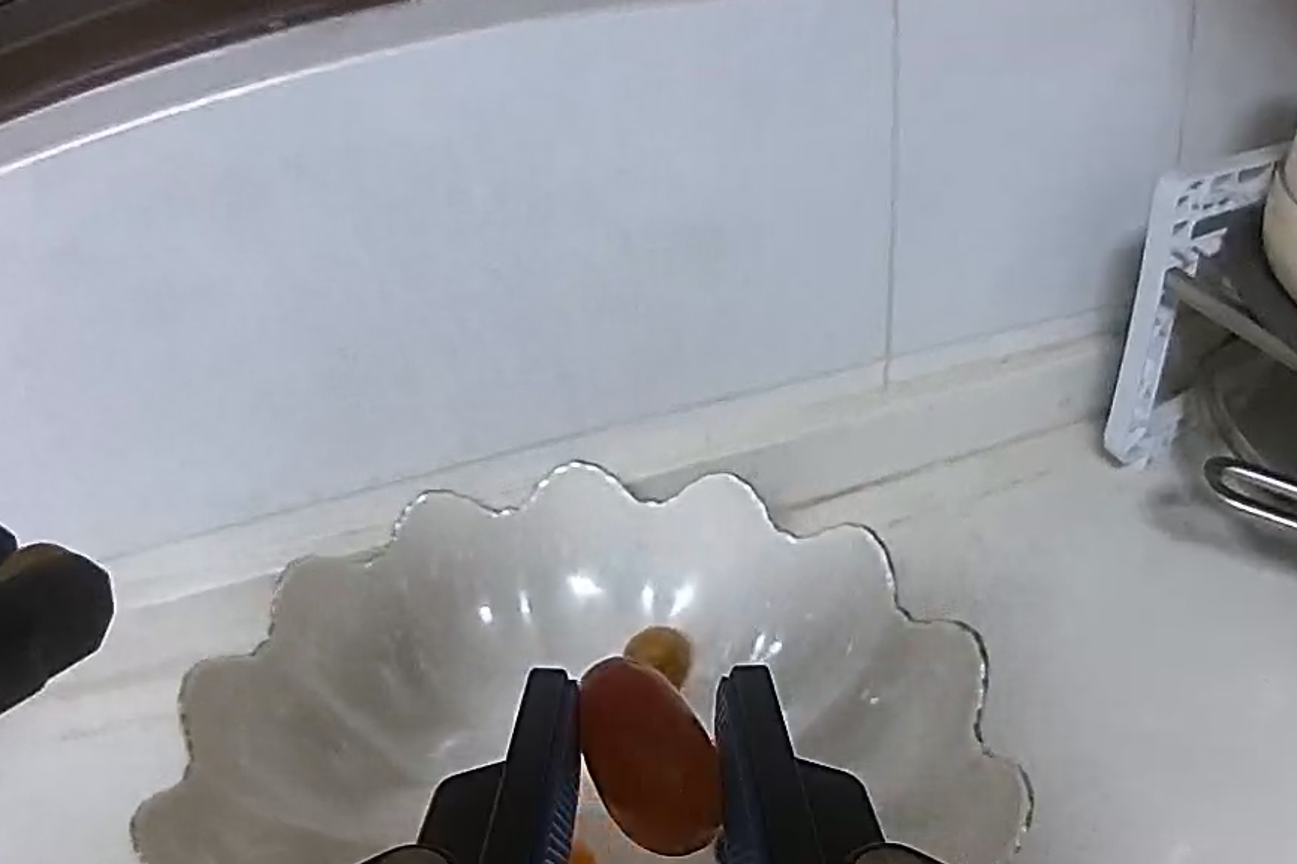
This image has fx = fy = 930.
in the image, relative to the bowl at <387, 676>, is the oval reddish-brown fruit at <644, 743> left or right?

right

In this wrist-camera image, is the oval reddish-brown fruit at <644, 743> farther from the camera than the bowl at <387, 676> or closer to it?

closer

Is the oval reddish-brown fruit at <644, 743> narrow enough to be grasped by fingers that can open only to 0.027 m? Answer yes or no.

yes

